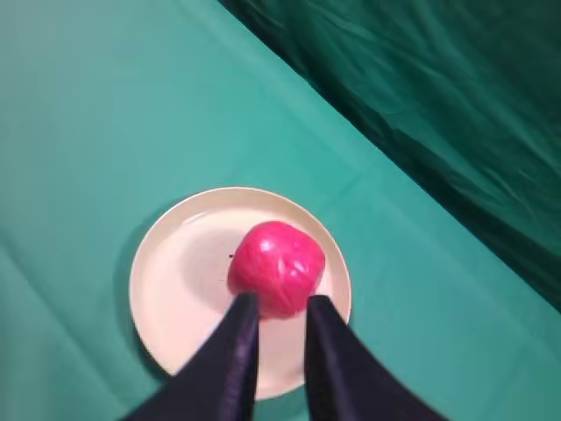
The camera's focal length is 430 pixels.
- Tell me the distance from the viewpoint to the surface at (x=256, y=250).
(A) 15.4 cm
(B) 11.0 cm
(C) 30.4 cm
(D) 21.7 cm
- C
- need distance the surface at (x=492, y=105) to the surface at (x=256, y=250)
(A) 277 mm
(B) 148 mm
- A
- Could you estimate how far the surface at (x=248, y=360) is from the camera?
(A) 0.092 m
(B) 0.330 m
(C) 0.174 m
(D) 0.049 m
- A
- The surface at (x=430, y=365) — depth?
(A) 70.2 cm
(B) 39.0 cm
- B
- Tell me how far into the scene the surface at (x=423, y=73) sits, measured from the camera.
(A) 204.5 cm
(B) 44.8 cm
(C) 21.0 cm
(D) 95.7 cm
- B
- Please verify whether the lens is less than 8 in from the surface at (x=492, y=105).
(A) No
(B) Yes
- A
